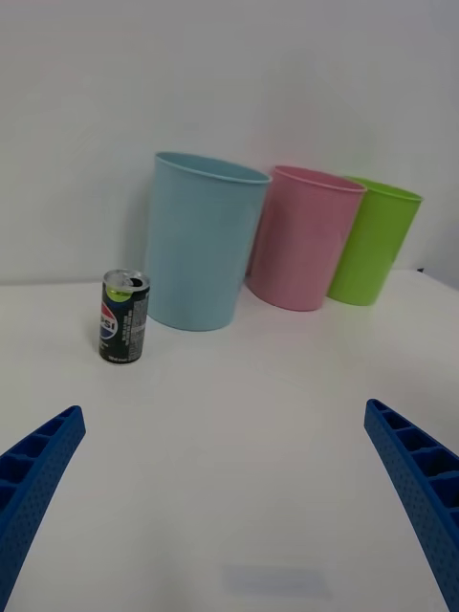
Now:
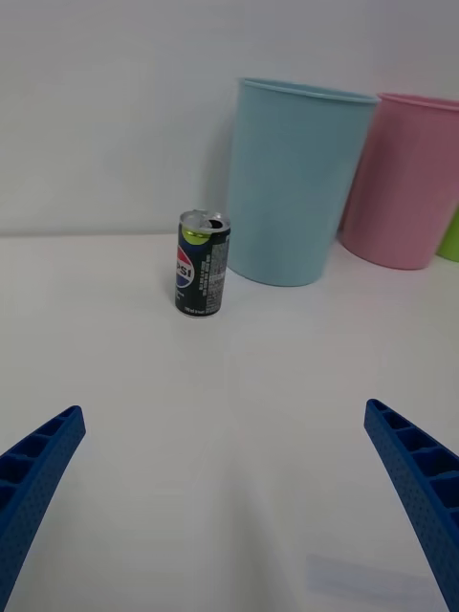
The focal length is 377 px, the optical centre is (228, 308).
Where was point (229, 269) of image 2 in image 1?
[149, 318]
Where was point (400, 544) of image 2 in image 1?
[292, 545]
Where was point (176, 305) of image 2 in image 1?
[100, 354]
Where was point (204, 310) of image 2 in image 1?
[126, 358]
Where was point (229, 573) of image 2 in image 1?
[156, 590]
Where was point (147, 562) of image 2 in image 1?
[85, 593]
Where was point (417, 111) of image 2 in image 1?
[302, 185]
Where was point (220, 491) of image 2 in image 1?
[147, 521]
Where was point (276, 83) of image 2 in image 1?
[188, 156]
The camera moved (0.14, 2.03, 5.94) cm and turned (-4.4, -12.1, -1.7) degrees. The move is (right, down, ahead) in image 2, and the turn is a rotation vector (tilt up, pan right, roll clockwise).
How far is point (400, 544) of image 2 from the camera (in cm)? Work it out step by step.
Match in image 1: (292, 545)
Lens distortion: small
Without the rotation = (292, 545) rotated by (4.4, 12.1, 1.7) degrees = (366, 521)
Shift in x = 366 - 400 = -34 px
Pixels from centre = 366 - 228 = 138 px
Depth = (focal length * move right - pixels from centre * move ahead) / shift = (377 * 0.14 - 138 * 5.94) / (-34) = (52.78 - 819.72) / (-34) = -766.94 / (-34) = 22.6 cm
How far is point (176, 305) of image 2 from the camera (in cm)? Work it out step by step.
Match in image 1: (100, 354)
Lens distortion: small
Without the rotation = (100, 354) rotated by (4.4, 12.1, 1.7) degrees = (184, 321)
Shift in y = 321 - 305 = 16 px
Pixels from centre = 321 - 308 = 13 px
Depth = (focal length * move down - pixels from centre * move ahead) / shift = (377 * 2.03 - 13 * 5.94) / 16 = (765.31 - 77.22) / 16 = 688.09 / 16 = 43.0 cm
